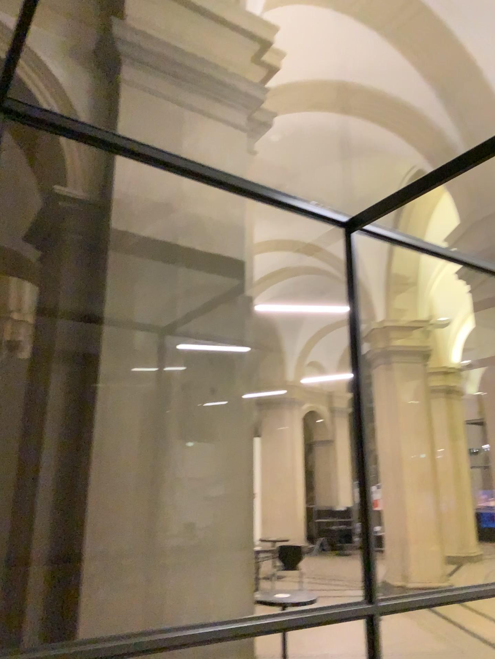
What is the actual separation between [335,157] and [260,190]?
43 centimetres

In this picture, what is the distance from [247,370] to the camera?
3.36 metres

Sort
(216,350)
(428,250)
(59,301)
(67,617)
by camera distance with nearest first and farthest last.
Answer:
1. (67,617)
2. (59,301)
3. (216,350)
4. (428,250)

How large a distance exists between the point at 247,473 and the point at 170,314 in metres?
1.03

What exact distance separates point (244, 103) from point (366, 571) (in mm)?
2286

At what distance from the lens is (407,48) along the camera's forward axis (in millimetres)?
2035

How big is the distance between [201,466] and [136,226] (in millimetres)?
1321

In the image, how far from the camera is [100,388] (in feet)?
8.73

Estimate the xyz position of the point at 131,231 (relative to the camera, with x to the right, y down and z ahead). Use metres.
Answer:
(-0.62, -0.49, 2.95)

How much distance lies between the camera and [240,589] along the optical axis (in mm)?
2938

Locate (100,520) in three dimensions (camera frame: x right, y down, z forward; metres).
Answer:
(-0.67, 0.90, 2.50)

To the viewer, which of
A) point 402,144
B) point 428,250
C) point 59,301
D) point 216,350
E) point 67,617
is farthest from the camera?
point 428,250

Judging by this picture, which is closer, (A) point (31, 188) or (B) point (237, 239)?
(A) point (31, 188)

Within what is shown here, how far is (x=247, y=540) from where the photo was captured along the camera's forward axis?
309 centimetres

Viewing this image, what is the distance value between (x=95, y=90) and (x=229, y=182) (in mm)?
820

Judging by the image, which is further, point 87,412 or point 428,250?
point 428,250

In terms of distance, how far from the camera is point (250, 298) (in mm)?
3584

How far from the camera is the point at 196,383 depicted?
2.94 m

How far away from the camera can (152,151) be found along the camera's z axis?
8.67 feet

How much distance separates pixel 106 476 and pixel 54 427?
1.17ft

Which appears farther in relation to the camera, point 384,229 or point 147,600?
point 384,229

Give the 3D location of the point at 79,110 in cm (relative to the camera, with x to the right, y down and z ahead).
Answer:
(-73, -93, 239)

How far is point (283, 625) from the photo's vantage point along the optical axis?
2455mm
